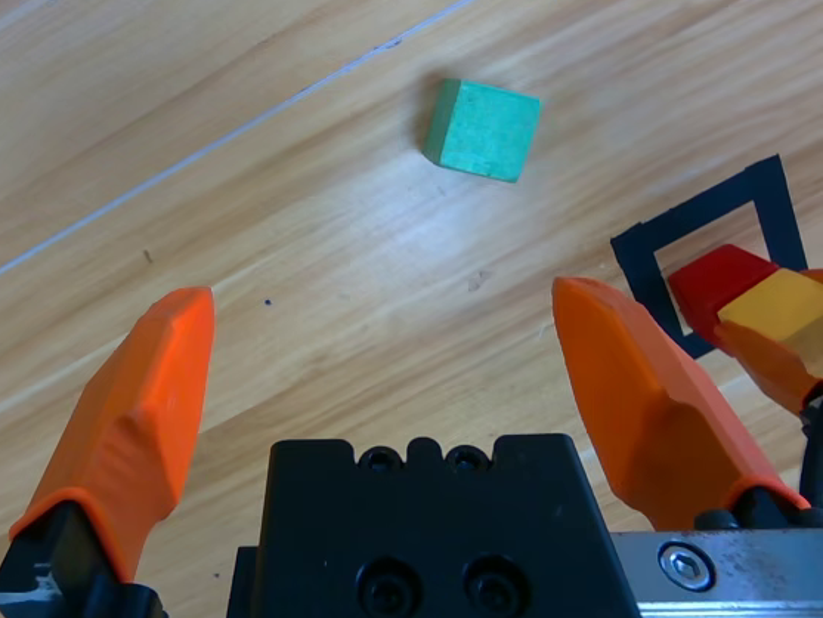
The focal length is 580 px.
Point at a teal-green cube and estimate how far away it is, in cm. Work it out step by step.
Position in the image: (483, 127)
Edge pixels: (433, 118), (531, 142)
Size in pixels = √((531 − 433)² + (142 − 118)²) = 101 px
Real size ≈ 4.8 cm
Depth = focal length × real size ÷ size in pixels = 580 × 4.8 ÷ 101 = 27.6 cm
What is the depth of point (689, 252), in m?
0.339
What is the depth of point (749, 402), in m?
0.378
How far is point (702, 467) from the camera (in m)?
0.090
